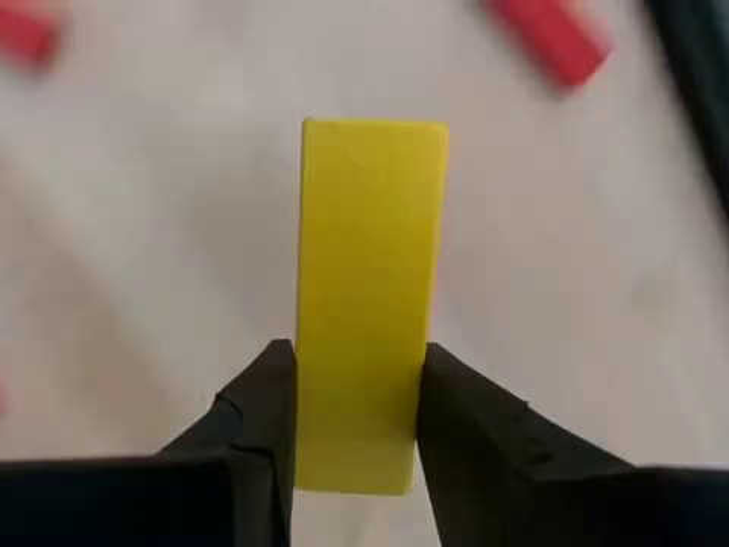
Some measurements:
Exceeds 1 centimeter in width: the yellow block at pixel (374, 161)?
Yes
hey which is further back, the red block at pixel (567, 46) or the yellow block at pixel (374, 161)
The red block
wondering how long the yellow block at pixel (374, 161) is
7 centimeters
